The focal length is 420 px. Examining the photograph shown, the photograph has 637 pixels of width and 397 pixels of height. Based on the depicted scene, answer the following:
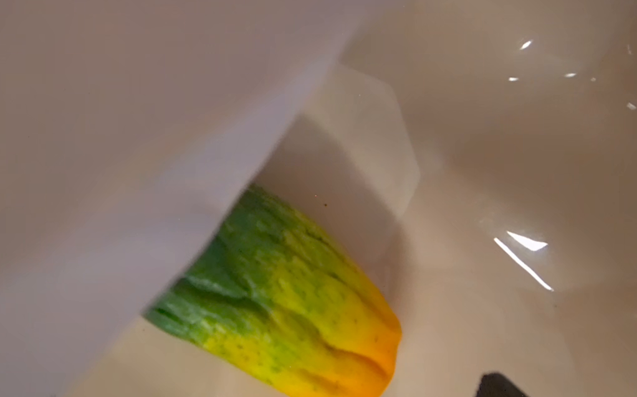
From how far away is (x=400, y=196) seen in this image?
0.512 ft

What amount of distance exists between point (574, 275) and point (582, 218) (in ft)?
0.058

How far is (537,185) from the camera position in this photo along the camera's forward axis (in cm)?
14.8

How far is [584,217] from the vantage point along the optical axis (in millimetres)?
145

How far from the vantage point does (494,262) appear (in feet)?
0.518

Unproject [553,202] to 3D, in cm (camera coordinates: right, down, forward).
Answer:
(7.6, 0.0, 14.8)

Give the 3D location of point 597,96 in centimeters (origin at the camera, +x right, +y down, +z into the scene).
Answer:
(8.4, -3.0, 13.8)

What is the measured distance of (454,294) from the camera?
0.529 ft

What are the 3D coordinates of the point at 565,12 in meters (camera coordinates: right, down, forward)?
(0.072, -0.052, 0.129)

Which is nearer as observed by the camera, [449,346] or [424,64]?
[424,64]

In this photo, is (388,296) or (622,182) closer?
(622,182)

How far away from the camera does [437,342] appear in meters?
0.161

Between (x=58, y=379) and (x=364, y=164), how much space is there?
119mm

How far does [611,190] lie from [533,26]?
0.053m

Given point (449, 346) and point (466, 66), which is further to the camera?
point (449, 346)

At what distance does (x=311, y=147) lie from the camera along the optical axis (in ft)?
0.478

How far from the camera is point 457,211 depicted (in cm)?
15.7

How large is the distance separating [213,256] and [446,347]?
0.313 feet

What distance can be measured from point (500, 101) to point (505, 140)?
0.49 inches

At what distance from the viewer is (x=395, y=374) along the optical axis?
16.2cm

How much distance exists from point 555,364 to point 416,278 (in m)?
0.047
